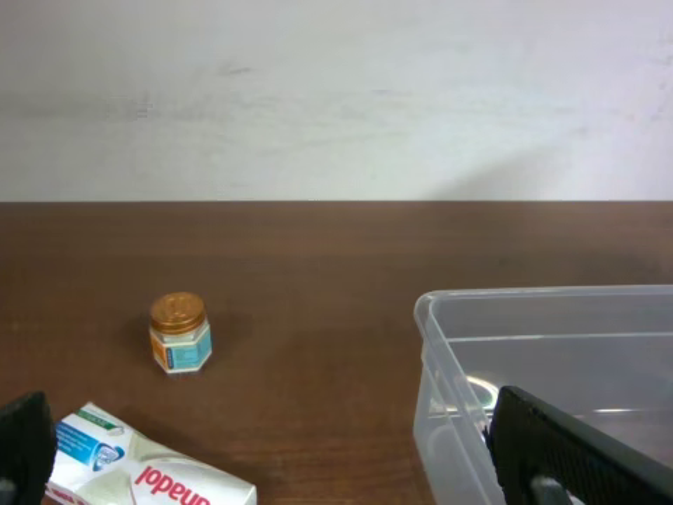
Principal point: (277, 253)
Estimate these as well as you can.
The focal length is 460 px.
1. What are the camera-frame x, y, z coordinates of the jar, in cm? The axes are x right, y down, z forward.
(-6.8, 5.0, 32.4)
